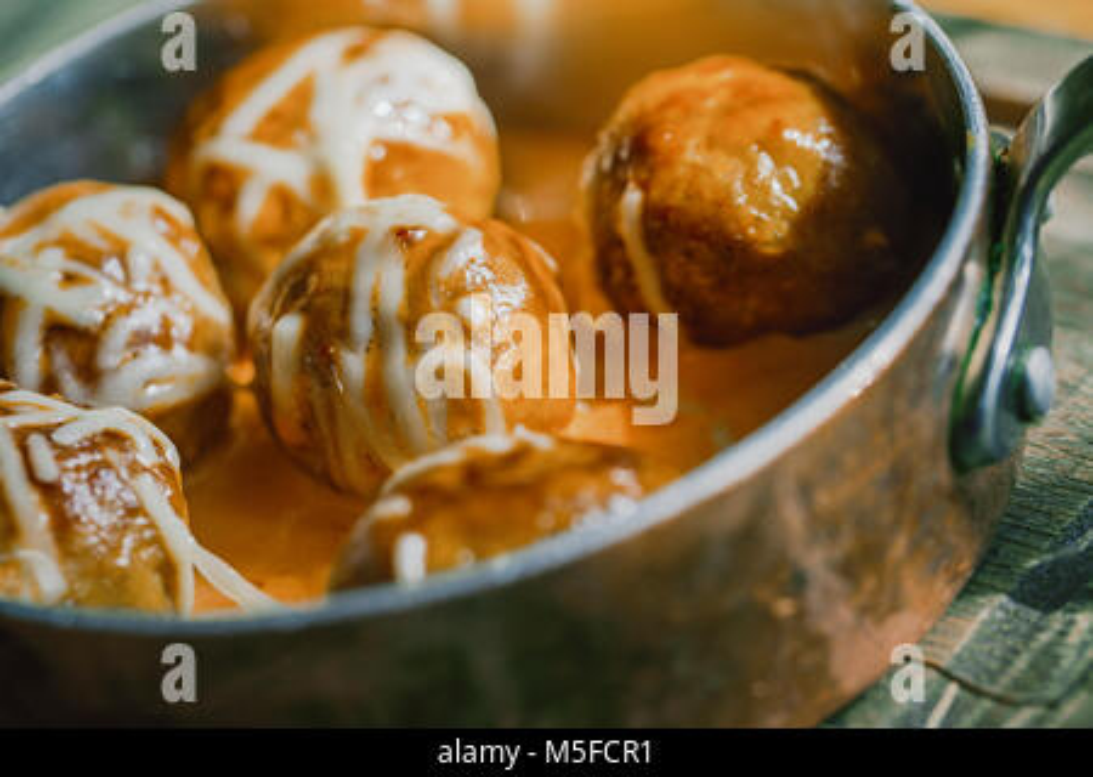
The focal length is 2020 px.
(1) Whats the length of the meatball at column 491, row 503
(Unit: centimeters) Digits only.
Solution: 3.9
(2) Estimate depth: the meatball at column 491, row 503. (Unit: centimeters) Digits only.
Solution: 22.7
